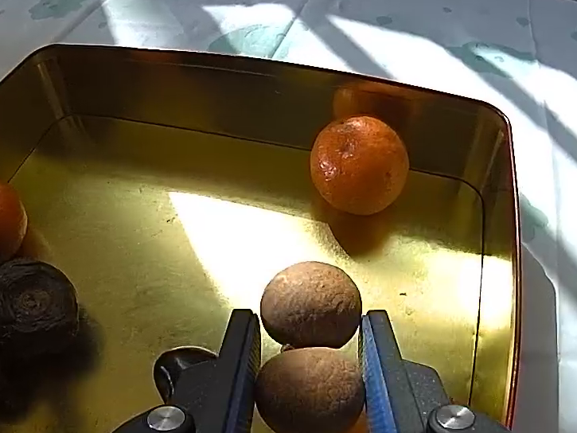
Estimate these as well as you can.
### Benchmarked against the orange at 356,157, is the brown fruit at 312,304 farther or closer from the viewer's standpoint?
A: farther
B: closer
B: closer

### Relative to the photo, should the orange at 356,157 be pushed down or up so it arrives at the brown fruit at 312,304?
A: up
B: down
B: down

### Is the orange at 356,157 more than 0.06 m in width?
A: Yes
B: No
B: No

